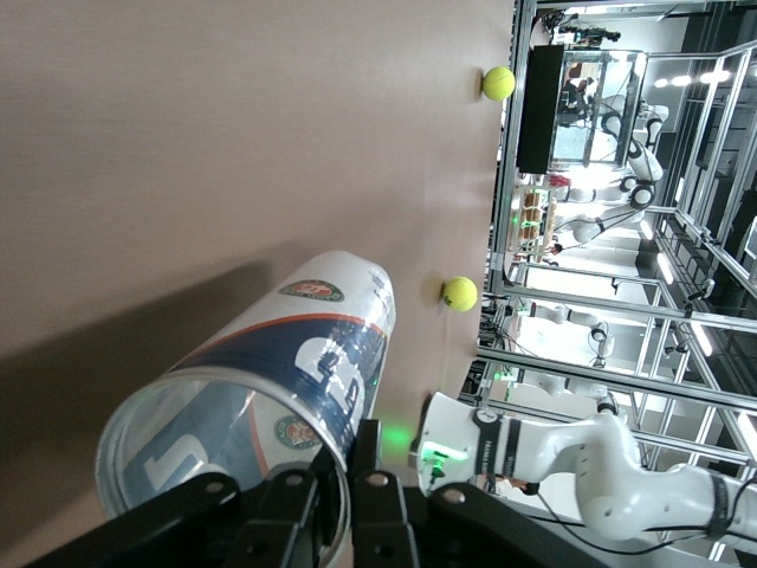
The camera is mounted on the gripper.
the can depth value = 4.9 inches.
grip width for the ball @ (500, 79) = 2.4 inches.
